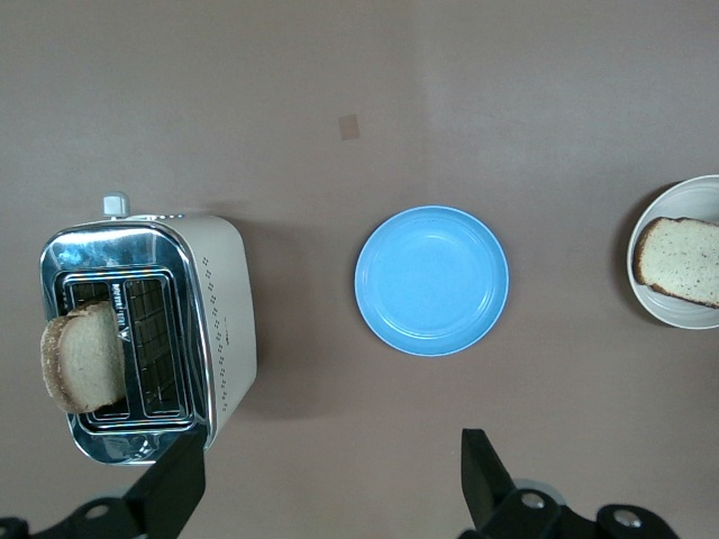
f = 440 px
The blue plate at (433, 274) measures 7.8 in across.
